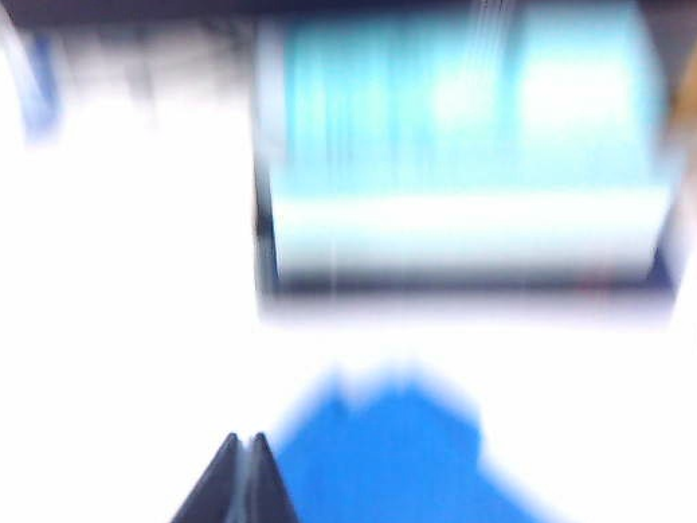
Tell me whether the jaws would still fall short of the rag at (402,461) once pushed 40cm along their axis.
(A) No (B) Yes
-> (A) No
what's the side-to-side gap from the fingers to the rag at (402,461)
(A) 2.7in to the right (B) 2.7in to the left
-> (A) 2.7in to the right
